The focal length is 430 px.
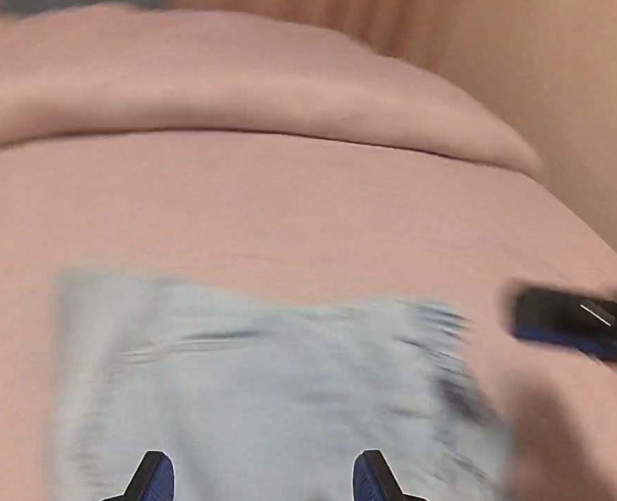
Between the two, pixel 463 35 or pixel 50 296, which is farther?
pixel 463 35

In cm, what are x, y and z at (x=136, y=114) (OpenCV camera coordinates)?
(-16.9, -14.7, 40.4)

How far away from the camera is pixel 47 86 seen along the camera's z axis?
35.8 centimetres

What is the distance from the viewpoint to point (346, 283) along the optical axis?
0.943 feet

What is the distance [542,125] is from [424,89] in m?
0.618

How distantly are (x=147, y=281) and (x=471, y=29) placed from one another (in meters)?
1.389

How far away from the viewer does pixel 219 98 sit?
440 millimetres

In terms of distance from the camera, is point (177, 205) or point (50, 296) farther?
point (177, 205)

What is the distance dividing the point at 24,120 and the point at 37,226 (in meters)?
0.165

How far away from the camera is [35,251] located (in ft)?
0.793

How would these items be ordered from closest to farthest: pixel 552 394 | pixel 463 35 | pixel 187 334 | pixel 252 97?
pixel 187 334
pixel 552 394
pixel 252 97
pixel 463 35

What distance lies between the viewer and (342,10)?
3.836ft

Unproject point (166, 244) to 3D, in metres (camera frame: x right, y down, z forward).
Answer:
(-0.094, -0.006, 0.278)

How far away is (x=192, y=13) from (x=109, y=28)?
0.898 feet

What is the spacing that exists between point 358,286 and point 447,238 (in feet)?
0.478

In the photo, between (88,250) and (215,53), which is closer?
(88,250)

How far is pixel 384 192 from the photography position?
43.6 cm

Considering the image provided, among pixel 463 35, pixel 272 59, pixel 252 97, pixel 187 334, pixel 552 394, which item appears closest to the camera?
pixel 187 334

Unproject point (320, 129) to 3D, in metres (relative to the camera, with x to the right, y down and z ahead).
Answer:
(0.016, -0.145, 0.501)

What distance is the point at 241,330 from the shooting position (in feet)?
0.700

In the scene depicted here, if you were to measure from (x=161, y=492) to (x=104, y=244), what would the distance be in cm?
21.0

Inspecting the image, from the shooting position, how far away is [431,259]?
34.9 centimetres

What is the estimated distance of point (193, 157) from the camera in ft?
1.326
